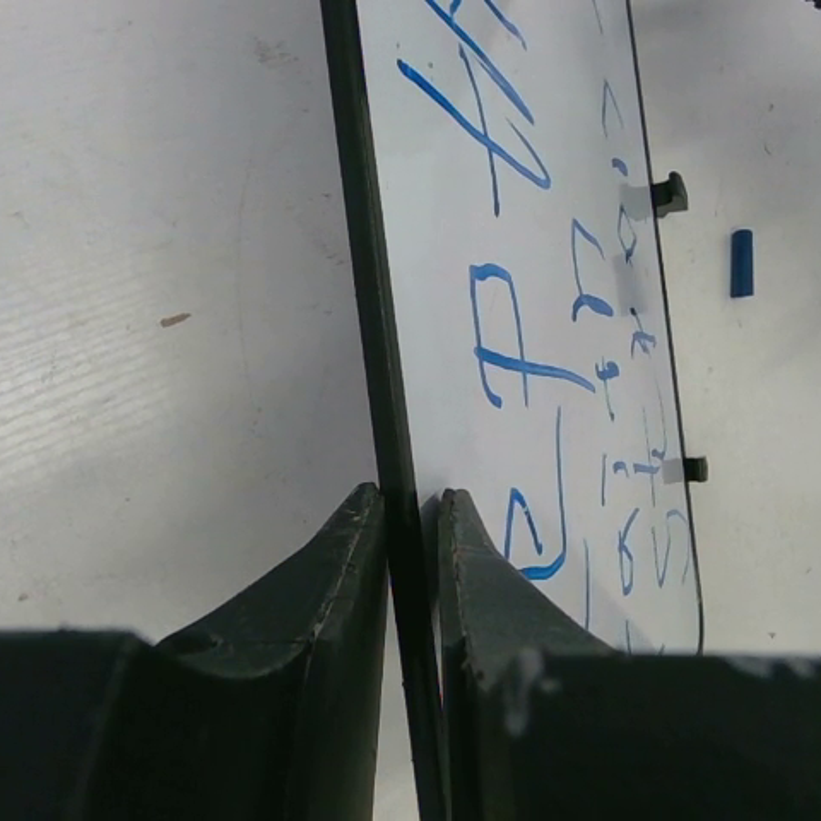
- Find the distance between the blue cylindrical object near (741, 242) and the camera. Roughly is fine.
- approx. 18 inches
